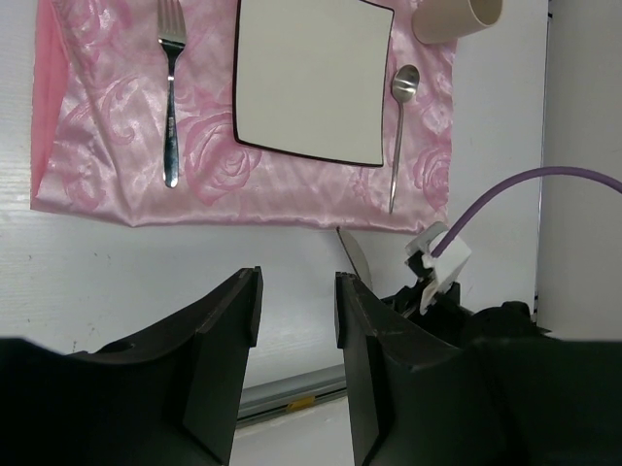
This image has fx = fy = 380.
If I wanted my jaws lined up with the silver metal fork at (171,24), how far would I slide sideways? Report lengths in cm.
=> Measured sideways from the fingers, the position of the silver metal fork at (171,24) is 13.8 cm to the left.
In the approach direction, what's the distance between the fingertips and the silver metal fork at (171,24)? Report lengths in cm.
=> Projected onto the approach axis, the distance from the fingertips to the silver metal fork at (171,24) comes to 32.4 cm.
